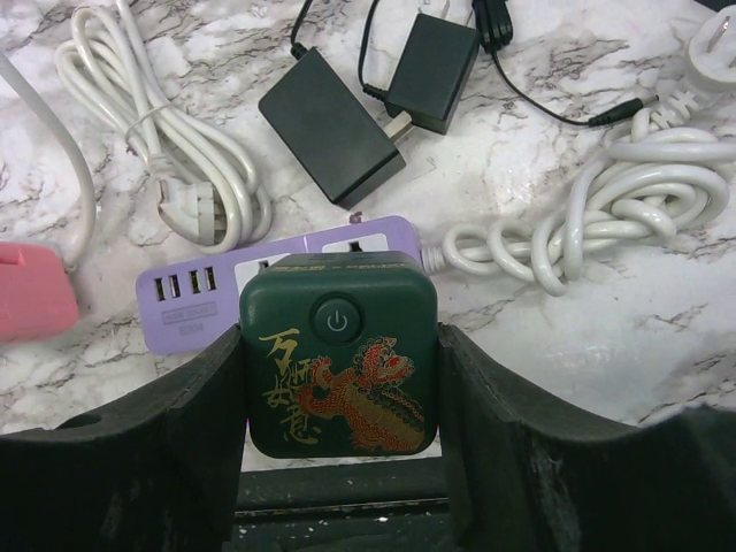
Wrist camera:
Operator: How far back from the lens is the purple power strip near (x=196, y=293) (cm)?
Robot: about 24.6 cm
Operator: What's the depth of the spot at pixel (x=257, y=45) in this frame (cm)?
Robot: about 27.1 cm
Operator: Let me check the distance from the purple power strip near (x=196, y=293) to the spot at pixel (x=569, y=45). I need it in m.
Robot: about 0.243 m
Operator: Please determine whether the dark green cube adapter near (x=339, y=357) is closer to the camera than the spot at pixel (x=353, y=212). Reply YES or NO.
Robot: YES
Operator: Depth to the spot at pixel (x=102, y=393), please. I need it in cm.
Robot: about 29.0 cm
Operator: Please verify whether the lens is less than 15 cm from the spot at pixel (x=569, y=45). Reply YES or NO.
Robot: NO
